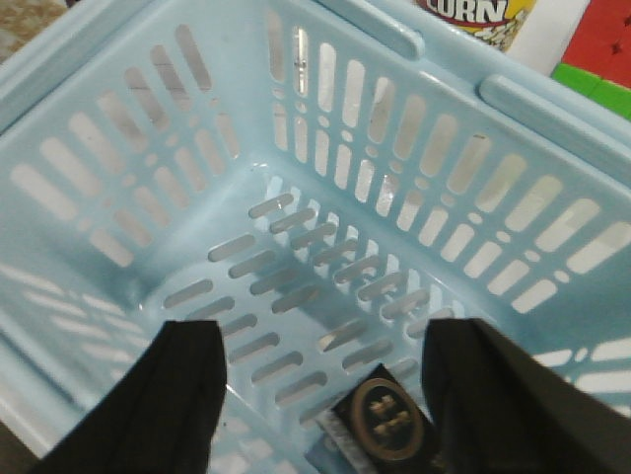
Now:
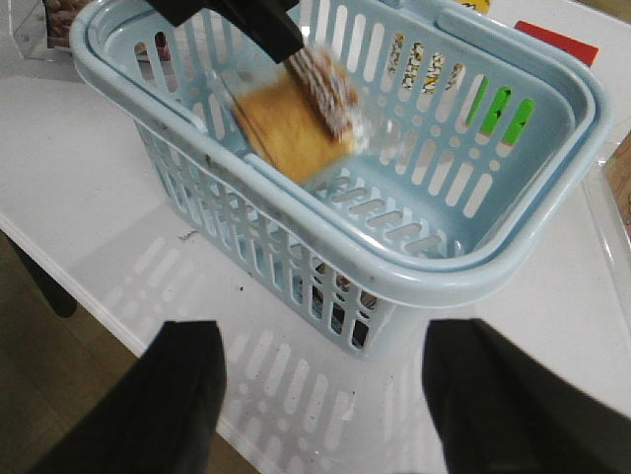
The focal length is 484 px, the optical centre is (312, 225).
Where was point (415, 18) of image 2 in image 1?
[444, 79]
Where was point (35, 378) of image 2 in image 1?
hidden
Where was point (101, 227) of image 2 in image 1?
hidden
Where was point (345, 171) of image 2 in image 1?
[352, 231]
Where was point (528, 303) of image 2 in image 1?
hidden
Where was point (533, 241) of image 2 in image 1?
out of view
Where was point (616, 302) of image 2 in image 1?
out of view
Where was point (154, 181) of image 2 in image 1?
hidden
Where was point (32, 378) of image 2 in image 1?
hidden
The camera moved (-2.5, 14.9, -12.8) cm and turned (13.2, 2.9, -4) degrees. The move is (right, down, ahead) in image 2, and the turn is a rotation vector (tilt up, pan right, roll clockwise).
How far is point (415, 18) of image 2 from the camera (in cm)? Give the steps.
Match in image 1: (444, 79)
Lens distortion: small
Without the rotation = (444, 79) rotated by (-13.2, -2.9, 4) degrees = (419, 204)
Disparity in y = 204 - 18 = 186 px
Pixels from centre = 204 - 225 = -21 px
Depth = (focal length × move down - pixels from centre × move ahead) / disparity = (484 × 14.9 - (-21) × (-12.8)) / 186 = (7211.6 - 268.8) / 186 = 6942.8 / 186 = 37.3 cm
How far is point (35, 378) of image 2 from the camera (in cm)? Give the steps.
Match in image 1: hidden, so can't triangulate
Depth by eye ≈ 116.5 cm
